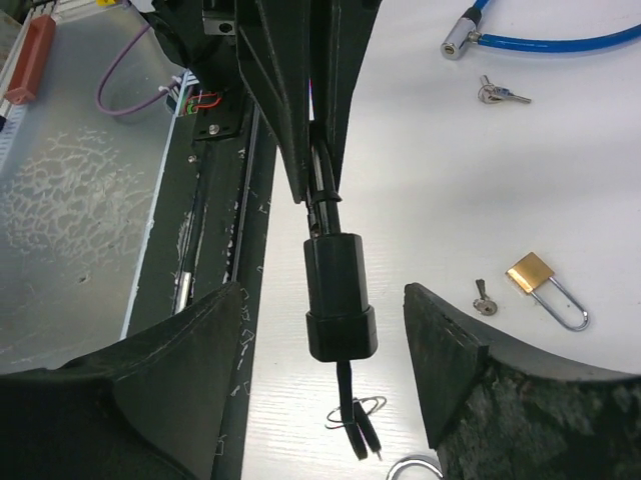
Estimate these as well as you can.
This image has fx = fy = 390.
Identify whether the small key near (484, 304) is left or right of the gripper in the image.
I'm going with right.

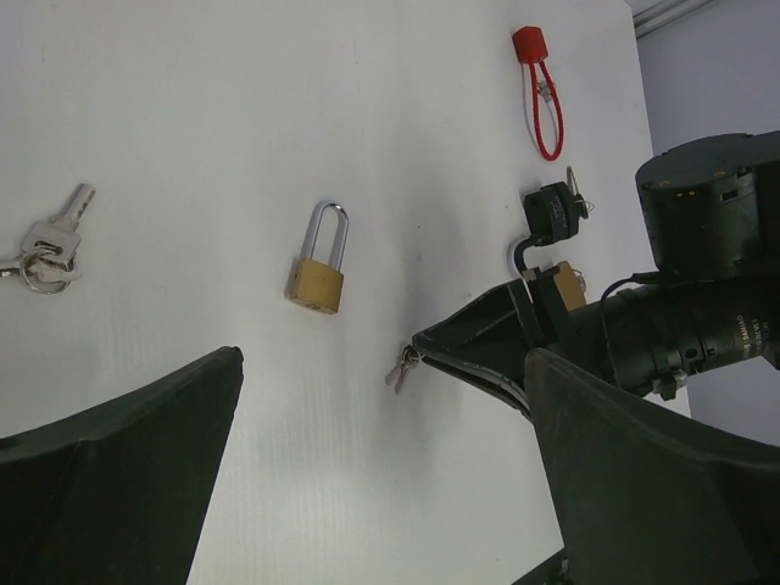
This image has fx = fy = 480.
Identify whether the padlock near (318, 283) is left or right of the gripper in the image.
I'm going with left.

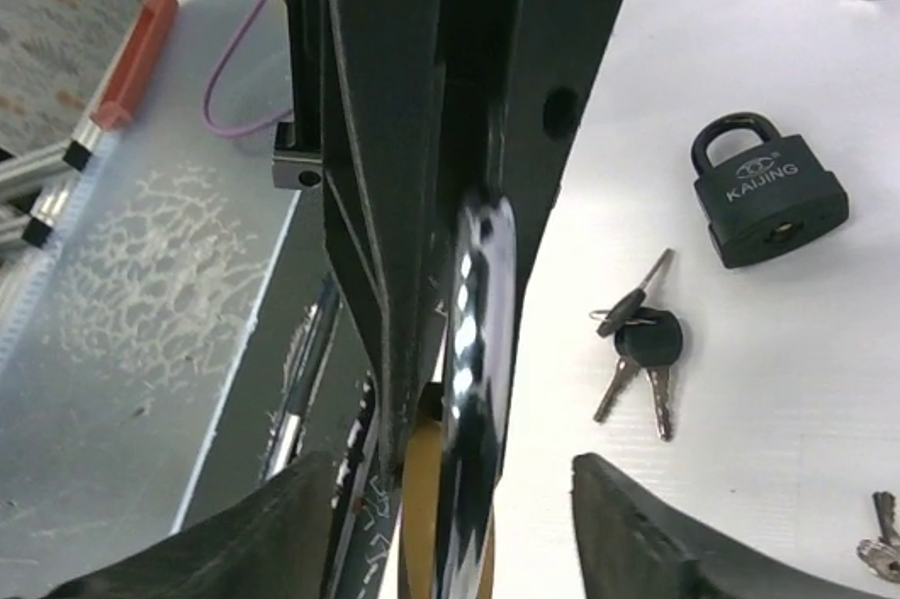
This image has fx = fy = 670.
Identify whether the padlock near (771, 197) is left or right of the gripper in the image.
I'm going with right.

